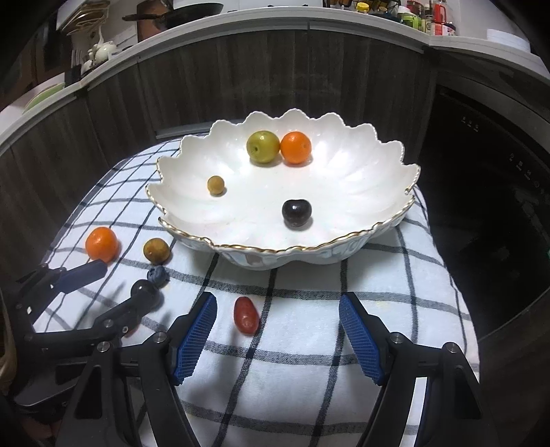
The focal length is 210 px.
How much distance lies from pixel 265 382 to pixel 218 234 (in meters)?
0.137

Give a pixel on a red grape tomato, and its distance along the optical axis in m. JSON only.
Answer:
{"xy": [245, 316], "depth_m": 0.142}

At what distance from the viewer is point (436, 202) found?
50.1 cm

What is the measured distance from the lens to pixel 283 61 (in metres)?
0.457

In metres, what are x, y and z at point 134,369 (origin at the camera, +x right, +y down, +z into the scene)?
(-0.056, 0.052, 0.056)

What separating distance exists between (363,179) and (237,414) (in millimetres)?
269

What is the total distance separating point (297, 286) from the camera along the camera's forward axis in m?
0.170

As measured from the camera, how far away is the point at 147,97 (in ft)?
1.773

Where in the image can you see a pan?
(179,10)

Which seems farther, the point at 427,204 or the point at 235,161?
the point at 427,204

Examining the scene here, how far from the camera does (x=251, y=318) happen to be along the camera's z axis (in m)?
0.141

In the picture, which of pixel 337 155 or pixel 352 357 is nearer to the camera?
pixel 352 357

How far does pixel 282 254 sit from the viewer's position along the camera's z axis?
0.121 metres

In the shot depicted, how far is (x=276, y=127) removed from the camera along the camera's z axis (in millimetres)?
303

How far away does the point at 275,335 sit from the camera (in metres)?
0.143

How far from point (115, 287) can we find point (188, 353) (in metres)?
0.165

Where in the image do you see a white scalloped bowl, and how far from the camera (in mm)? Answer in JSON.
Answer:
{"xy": [395, 165], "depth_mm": 199}

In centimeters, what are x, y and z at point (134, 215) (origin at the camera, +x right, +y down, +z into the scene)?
(-19.7, -2.9, 24.2)

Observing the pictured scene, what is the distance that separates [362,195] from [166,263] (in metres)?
0.225

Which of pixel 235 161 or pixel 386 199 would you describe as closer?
pixel 386 199
